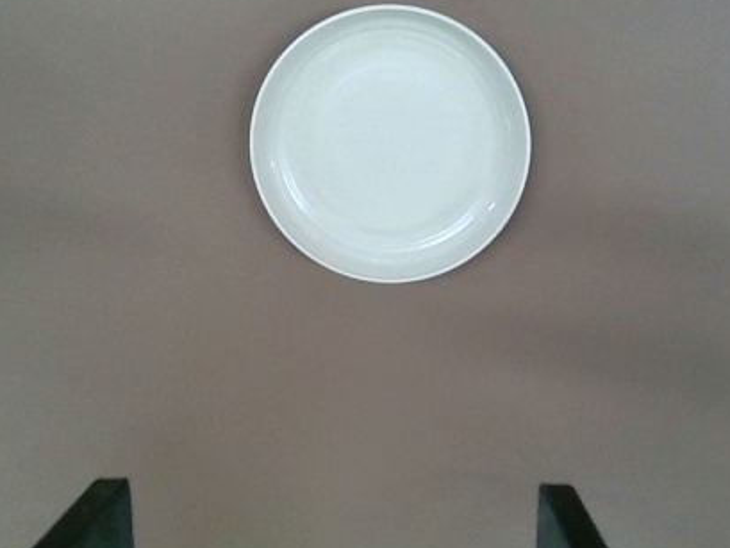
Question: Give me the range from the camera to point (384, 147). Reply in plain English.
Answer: Point (384, 147) is at a depth of 50.5 centimetres.

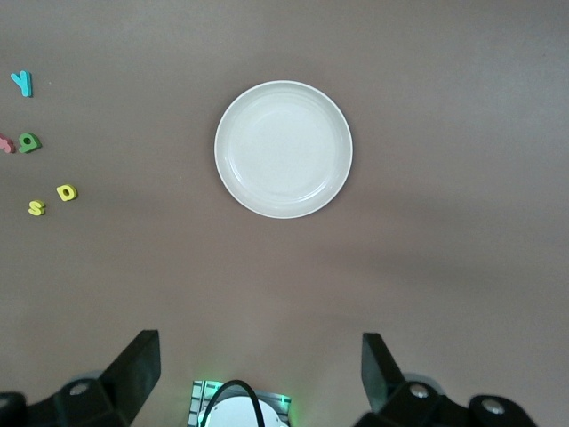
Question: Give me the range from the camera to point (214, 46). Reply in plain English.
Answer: Point (214, 46) is at a depth of 47.4 centimetres.

